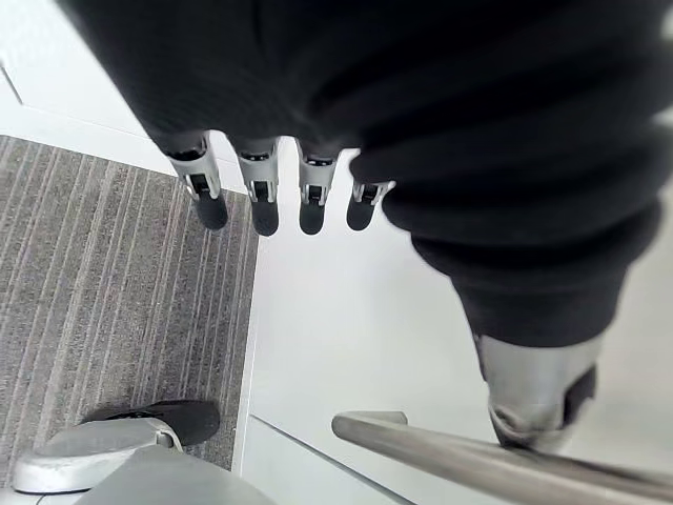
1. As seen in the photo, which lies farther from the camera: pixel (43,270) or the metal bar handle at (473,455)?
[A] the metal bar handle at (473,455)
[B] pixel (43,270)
B
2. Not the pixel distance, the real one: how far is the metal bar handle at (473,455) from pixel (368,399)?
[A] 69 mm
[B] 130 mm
B
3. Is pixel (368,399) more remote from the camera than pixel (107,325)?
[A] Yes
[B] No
B
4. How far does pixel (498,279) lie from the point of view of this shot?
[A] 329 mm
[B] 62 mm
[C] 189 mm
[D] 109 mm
B
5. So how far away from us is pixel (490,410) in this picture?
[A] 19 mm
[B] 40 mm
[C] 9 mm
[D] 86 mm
D
